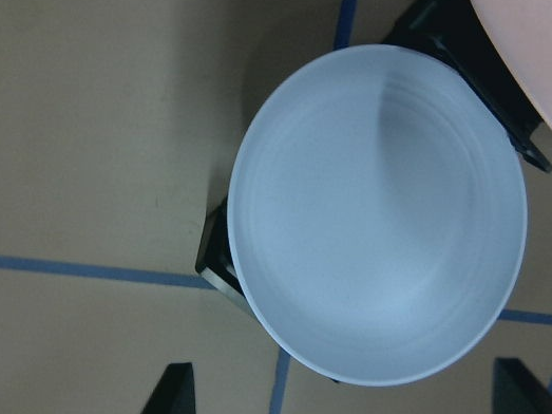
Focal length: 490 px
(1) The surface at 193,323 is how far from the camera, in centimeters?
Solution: 37 centimeters.
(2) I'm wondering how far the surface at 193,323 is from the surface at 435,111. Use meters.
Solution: 0.23 meters.
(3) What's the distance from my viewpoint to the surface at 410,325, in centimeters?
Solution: 31 centimeters.
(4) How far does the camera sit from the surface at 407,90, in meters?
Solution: 0.29 meters.
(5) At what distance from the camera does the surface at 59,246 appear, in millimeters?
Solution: 342 millimeters.
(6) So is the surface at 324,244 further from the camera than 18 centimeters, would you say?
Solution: Yes.
